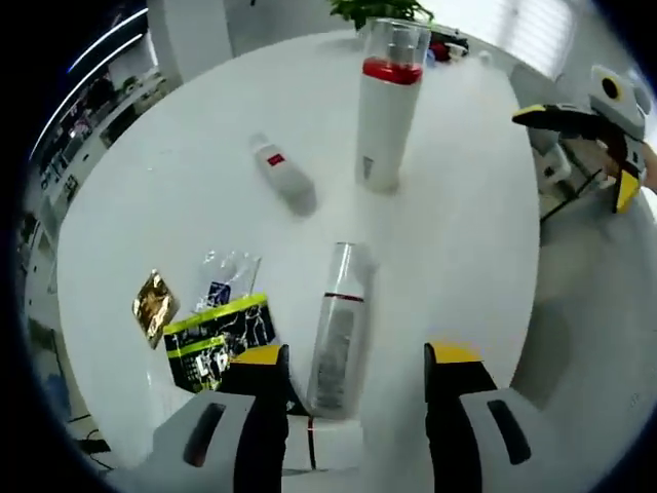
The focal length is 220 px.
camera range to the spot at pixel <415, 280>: 17.9 cm
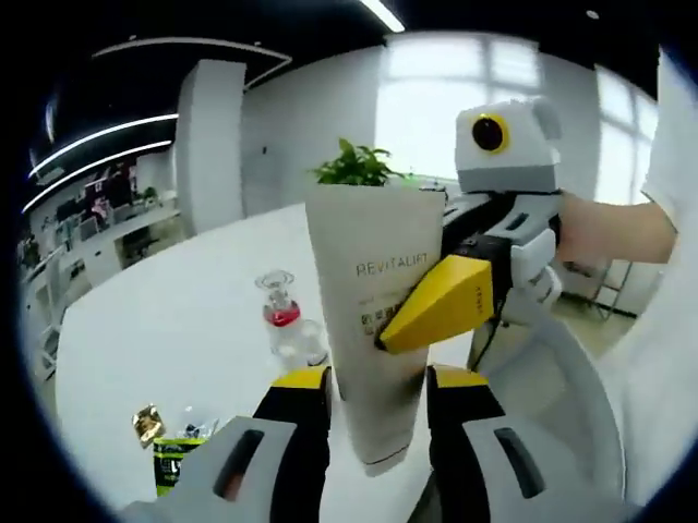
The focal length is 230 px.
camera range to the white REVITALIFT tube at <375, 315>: 8.0 cm
